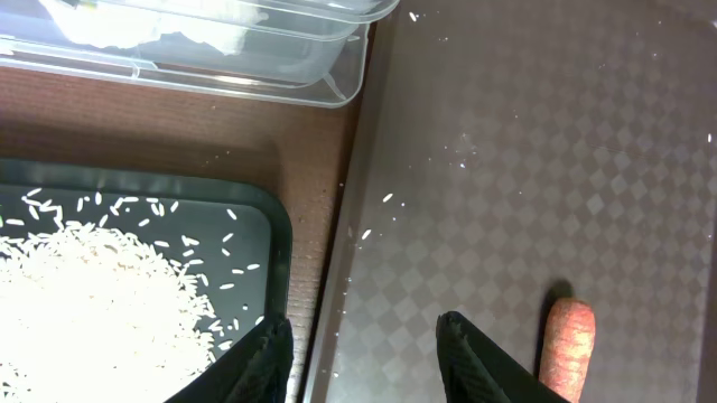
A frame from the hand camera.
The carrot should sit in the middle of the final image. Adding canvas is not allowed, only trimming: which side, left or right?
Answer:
Left
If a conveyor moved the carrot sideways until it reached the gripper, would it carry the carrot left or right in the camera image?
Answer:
Left
